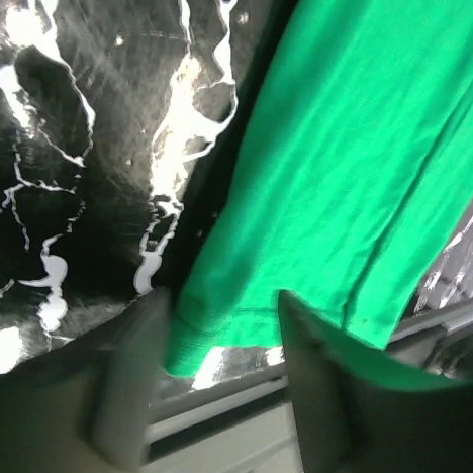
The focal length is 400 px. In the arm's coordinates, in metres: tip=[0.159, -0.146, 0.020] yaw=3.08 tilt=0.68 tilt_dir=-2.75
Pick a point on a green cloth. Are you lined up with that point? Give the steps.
Green cloth: pixel (389, 103)
Where the gripper would land if lowered vertically: (218, 297)
Gap right in the picture ≈ 0.100 m
Gap up in the picture ≈ 0.056 m
Picture right, in the arm's axes = (cos(yaw), sin(yaw)) = (cos(3.08), sin(3.08)) = (-0.998, 0.062)
Picture up, in the arm's axes = (-sin(yaw), cos(yaw)) = (-0.062, -0.998)
Move = gap right * picture right + gap up * picture up = 0.100 * (-0.998, 0.062) + 0.056 * (-0.062, -0.998) = (-0.103, -0.050) m
Target = tip + move = (0.159, -0.146) + (-0.103, -0.050) = (0.056, -0.196) m
Length of the move = sqrt((-0.103)^2 + (-0.050)^2) = 0.114 m
Lined up (within 0.02 m)? 0.114 >= 0.02, so no
